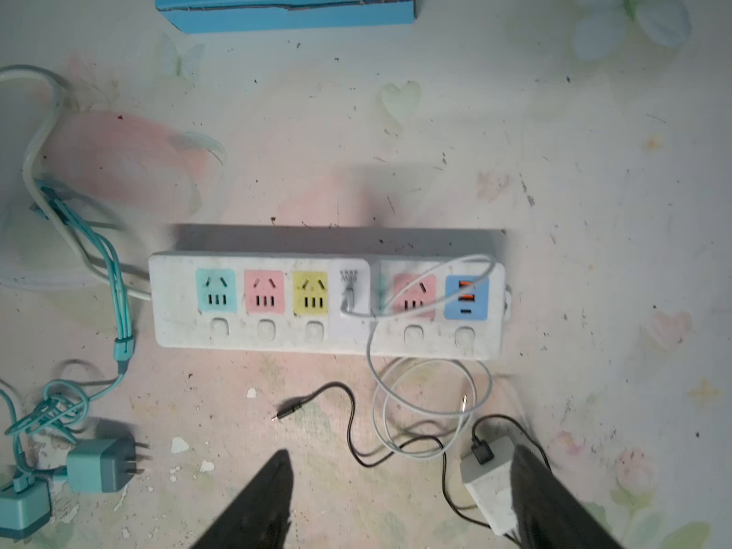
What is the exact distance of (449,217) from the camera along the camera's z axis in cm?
27.0

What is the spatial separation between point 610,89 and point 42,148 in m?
0.51

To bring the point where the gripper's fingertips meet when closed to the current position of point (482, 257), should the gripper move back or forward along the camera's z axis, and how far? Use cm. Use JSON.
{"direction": "forward", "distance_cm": 15.1}

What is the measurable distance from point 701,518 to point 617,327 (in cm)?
19.6

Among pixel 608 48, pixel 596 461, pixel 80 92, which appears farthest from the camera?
pixel 80 92

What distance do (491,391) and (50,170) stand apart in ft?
1.52

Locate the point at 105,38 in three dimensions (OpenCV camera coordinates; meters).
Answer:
(-0.230, -0.195, 0.305)

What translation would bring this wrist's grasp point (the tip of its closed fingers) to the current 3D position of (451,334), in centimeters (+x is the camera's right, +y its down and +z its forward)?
(6.2, -0.7, 15.6)

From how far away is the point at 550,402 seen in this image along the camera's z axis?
270 mm

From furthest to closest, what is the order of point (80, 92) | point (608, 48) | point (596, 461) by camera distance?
point (80, 92) > point (596, 461) > point (608, 48)

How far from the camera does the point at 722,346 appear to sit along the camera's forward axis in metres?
0.24

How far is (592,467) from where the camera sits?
26.9 centimetres

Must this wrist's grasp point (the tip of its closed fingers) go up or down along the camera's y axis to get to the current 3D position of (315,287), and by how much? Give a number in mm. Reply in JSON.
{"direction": "up", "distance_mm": 42}

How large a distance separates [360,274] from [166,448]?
27.9 centimetres

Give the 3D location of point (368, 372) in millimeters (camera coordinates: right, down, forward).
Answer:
(4, 89, 296)

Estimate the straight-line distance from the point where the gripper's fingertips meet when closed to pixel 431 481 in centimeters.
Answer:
25.2

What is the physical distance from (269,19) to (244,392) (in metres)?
0.31

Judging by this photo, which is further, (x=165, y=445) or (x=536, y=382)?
(x=165, y=445)

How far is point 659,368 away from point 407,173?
0.913ft

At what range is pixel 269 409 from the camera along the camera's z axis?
1.036 feet

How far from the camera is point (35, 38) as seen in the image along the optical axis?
316 mm

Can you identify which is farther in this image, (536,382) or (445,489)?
(445,489)

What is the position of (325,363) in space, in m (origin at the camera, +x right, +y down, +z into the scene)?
(-0.038, 0.081, 0.302)

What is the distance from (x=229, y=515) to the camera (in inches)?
2.79

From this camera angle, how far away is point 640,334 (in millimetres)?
252

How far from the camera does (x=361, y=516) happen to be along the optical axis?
12.26 inches
